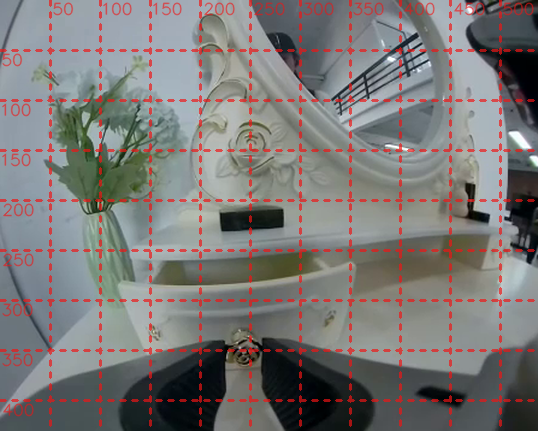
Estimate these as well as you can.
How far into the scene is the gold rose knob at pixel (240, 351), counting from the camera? Somewhere near 8.8 centimetres.
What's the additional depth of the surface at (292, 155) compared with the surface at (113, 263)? The gap is 10.8 centimetres.
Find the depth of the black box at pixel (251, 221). That's 17.1 centimetres.
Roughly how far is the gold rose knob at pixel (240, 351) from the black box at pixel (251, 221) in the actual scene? It's about 11.2 centimetres.
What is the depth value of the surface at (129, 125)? Depth: 15.4 centimetres.
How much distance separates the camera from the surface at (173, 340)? About 9.4 centimetres.
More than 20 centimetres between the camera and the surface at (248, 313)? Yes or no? No.
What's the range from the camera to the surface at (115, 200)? 16.9 centimetres or so.
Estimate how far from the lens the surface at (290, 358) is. 7.1 centimetres, roughly.
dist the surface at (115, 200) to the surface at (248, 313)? Just about 19.6 centimetres.
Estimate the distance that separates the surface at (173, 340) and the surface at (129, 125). About 21.0 centimetres, straight-line.
